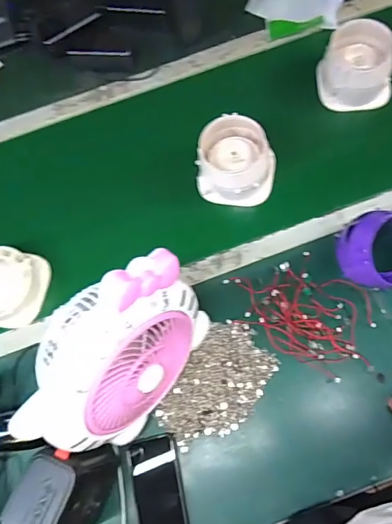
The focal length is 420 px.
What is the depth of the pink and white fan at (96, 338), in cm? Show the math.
Opposite edges: (173, 254), (48, 443)
True span ≈ 32.3 cm
Apparent span = √((173 − 48)² + (443 − 254)²) = 227 px
Depth = focal length × true span ÷ apparent span = 420 × 32.3 ÷ 227 = 59.8 cm
